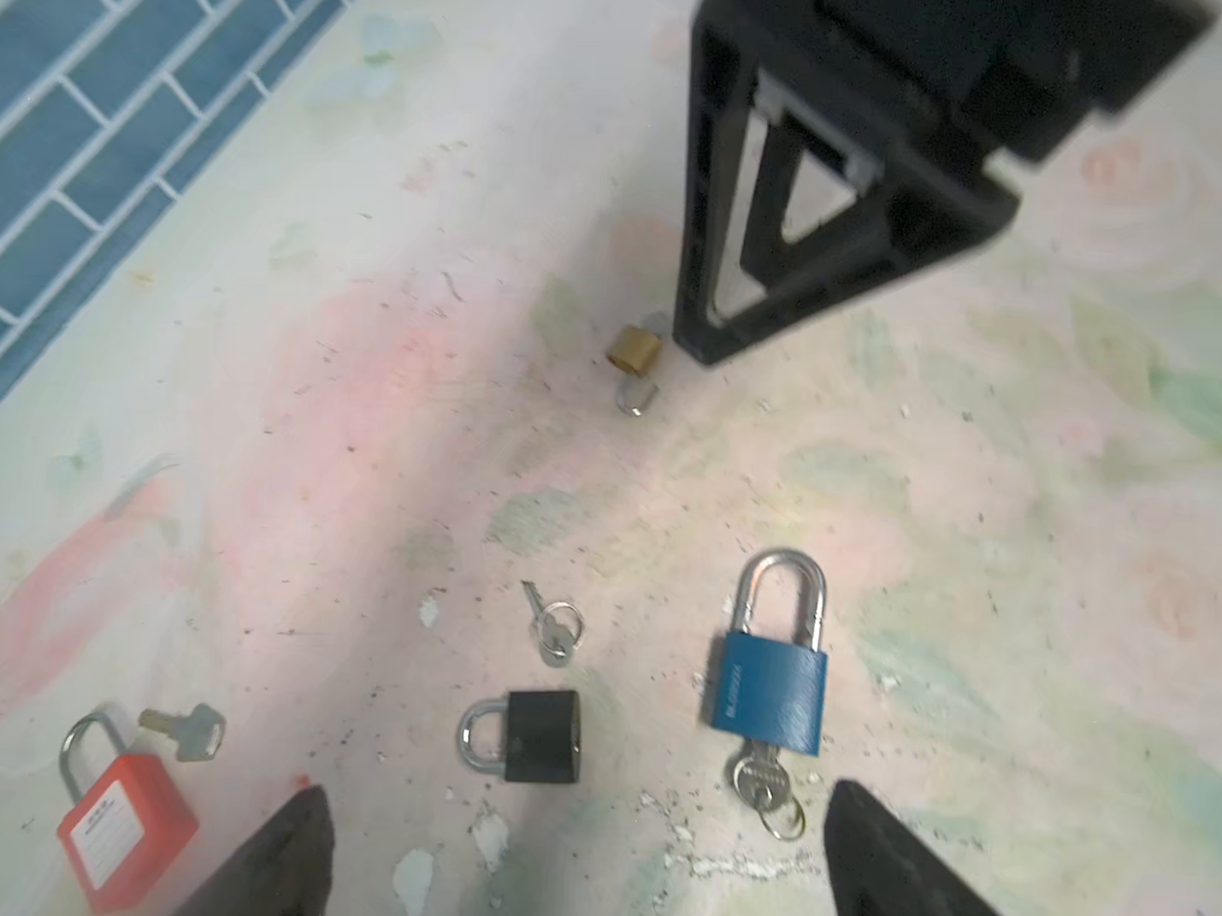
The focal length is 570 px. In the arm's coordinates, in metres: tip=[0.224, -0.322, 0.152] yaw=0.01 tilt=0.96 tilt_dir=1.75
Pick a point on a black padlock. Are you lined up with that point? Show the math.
Black padlock: pixel (541, 712)
Where the gripper would land, going straight down: (655, 800)
Offset right in the picture: about -0.043 m
Offset up in the picture: about 0.029 m
Picture right, in the arm's axes = (cos(yaw), sin(yaw)) = (cos(0.01), sin(0.01)) = (1.000, 0.010)
Picture up, in the arm's axes = (-sin(yaw), cos(yaw)) = (-0.010, 1.000)
Move = offset right * picture right + offset up * picture up = -0.043 * (1.000, 0.010) + 0.029 * (-0.010, 1.000) = (-0.043, 0.029) m
New position = tip + move = (0.224, -0.322) + (-0.043, 0.029) = (0.181, -0.293) m
Length of the move = sqrt((-0.043)^2 + 0.029^2) = 0.052 m
Lined up (within 0.02 m)? 0.052 >= 0.02, so no
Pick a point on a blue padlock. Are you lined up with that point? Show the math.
Blue padlock: pixel (770, 688)
Where the gripper would land, going straight down: (655, 800)
Offset right in the picture: about 0.046 m
Offset up in the picture: about 0.034 m
Picture right, in the arm's axes = (cos(yaw), sin(yaw)) = (cos(0.01), sin(0.01)) = (1.000, 0.010)
Picture up, in the arm's axes = (-sin(yaw), cos(yaw)) = (-0.010, 1.000)
Move = offset right * picture right + offset up * picture up = 0.046 * (1.000, 0.010) + 0.034 * (-0.010, 1.000) = (0.046, 0.034) m
New position = tip + move = (0.224, -0.322) + (0.046, 0.034) = (0.270, -0.288) m
Length of the move = sqrt(0.046^2 + 0.034^2) = 0.057 m
Lined up (within 0.02 m)? 0.057 >= 0.02, so no
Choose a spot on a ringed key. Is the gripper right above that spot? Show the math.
Ringed key: pixel (193, 730)
Where the gripper would land, going straight down: (655, 800)
Offset right in the picture: about -0.222 m
Offset up in the picture: about 0.028 m
Picture right, in the arm's axes = (cos(yaw), sin(yaw)) = (cos(0.01), sin(0.01)) = (1.000, 0.010)
Picture up, in the arm's axes = (-sin(yaw), cos(yaw)) = (-0.010, 1.000)
Move = offset right * picture right + offset up * picture up = -0.222 * (1.000, 0.010) + 0.028 * (-0.010, 1.000) = (-0.222, 0.026) m
New position = tip + move = (0.224, -0.322) + (-0.222, 0.026) = (0.002, -0.296) m
Length of the move = sqrt((-0.222)^2 + 0.026^2) = 0.224 m
Lined up (within 0.02 m)? 0.224 >= 0.02, so no
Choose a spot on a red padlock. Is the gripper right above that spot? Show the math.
Red padlock: pixel (126, 830)
Where the gripper would land, going straight down: (655, 800)
Offset right in the picture: about -0.227 m
Offset up in the picture: about -0.010 m
Picture right, in the arm's axes = (cos(yaw), sin(yaw)) = (cos(0.01), sin(0.01)) = (1.000, 0.010)
Picture up, in the arm's axes = (-sin(yaw), cos(yaw)) = (-0.010, 1.000)
Move = offset right * picture right + offset up * picture up = -0.227 * (1.000, 0.010) + (-0.010) * (-0.010, 1.000) = (-0.227, -0.012) m
New position = tip + move = (0.224, -0.322) + (-0.227, -0.012) = (-0.003, -0.334) m
Length of the move = sqrt((-0.227)^2 + (-0.012)^2) = 0.227 m
Lined up (within 0.02 m)? 0.227 >= 0.02, so no
